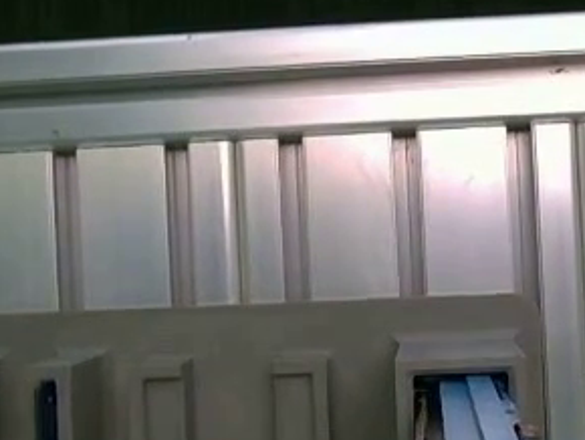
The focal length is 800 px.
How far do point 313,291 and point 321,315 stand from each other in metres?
0.012

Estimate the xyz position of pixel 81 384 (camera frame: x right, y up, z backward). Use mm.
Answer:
(-65, -52, -267)

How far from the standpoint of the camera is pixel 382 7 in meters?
1.060

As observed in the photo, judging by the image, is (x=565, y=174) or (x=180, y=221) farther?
(x=180, y=221)

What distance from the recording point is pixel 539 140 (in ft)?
0.868

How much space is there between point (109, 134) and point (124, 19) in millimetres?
882

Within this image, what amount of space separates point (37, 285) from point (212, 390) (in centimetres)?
7.2

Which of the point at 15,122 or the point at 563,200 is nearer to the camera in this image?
the point at 563,200

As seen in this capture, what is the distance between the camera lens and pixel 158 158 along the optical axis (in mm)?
287

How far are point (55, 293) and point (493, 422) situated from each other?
172mm

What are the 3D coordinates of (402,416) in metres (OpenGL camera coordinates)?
(0.032, -0.057, -0.228)

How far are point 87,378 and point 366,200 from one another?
10.7 cm

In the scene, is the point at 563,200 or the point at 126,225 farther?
the point at 126,225

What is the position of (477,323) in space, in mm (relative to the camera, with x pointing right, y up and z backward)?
(62, -35, -261)

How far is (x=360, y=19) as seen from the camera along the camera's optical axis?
106.7 cm

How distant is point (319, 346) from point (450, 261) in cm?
5.3

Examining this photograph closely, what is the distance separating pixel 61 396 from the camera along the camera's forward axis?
0.860ft

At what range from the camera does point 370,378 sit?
0.265 m

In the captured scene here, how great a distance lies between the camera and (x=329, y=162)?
0.277 metres

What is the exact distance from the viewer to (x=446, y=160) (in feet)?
0.886

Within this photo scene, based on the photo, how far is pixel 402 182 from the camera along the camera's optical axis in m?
0.274
